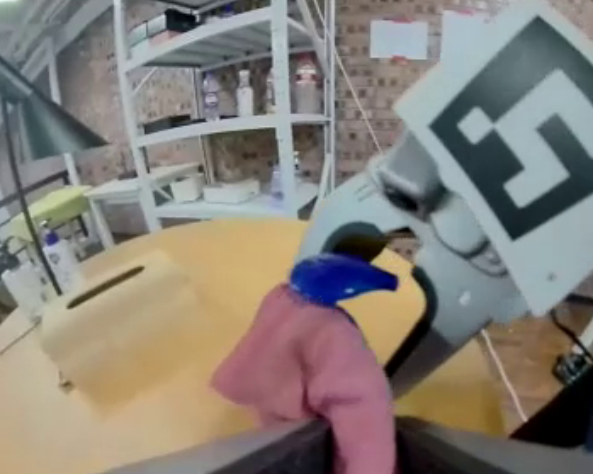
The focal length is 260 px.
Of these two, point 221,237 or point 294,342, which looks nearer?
point 294,342

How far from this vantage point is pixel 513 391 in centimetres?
76.2

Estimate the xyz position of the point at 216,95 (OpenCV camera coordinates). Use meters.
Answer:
(-0.366, -0.635, 1.128)

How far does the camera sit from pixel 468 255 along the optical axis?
0.283ft

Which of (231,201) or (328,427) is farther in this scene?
(231,201)

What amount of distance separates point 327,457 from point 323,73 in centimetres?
150.4

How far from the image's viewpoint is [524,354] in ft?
3.025

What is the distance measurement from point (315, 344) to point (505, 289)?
0.268ft

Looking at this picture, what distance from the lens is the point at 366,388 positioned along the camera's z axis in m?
0.079

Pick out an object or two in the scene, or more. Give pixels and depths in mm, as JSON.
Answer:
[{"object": "pink cloth", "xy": [327, 389], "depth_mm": 83}]

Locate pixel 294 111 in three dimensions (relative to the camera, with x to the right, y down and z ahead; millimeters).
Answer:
(-22, -635, 1284)

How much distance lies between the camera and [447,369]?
0.794ft

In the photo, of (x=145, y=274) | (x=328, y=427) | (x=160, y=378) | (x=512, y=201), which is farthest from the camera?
(x=145, y=274)

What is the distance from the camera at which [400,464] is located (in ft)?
0.221

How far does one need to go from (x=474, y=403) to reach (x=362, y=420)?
0.773 ft

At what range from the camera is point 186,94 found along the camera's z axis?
1739mm

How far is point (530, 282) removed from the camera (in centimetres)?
5.4

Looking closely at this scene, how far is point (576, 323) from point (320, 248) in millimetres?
1949
